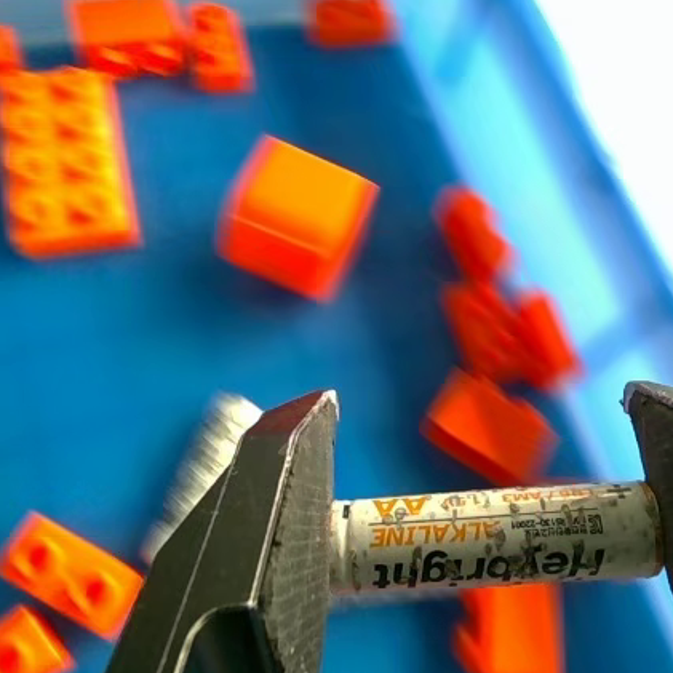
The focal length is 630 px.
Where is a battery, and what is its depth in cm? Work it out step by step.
Location: (491, 539)
Edge pixels: (333, 551), (659, 527)
Size in pixels = √((659 − 333)² + (551 − 527)²) = 327 px
Real size ≈ 4.8 cm
Distance = focal length × real size / size in pixels = 630 × 4.8 / 327 = 9.2 cm
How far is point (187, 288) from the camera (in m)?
0.180
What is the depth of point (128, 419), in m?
0.163
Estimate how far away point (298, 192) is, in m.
0.167
